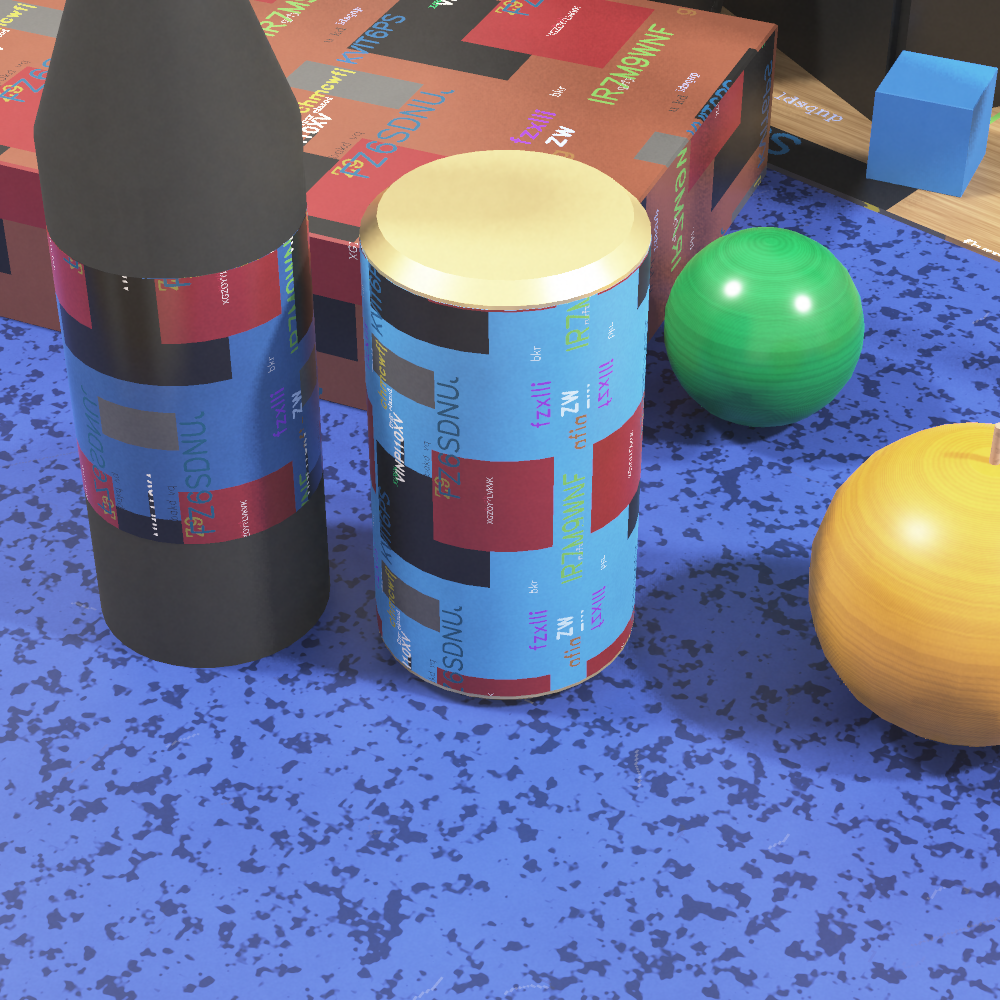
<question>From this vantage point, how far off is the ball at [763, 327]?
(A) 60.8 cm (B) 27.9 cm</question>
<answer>(A) 60.8 cm</answer>
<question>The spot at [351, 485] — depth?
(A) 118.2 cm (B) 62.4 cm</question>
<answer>(B) 62.4 cm</answer>
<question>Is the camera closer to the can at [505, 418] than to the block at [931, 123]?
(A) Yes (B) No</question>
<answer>(A) Yes</answer>
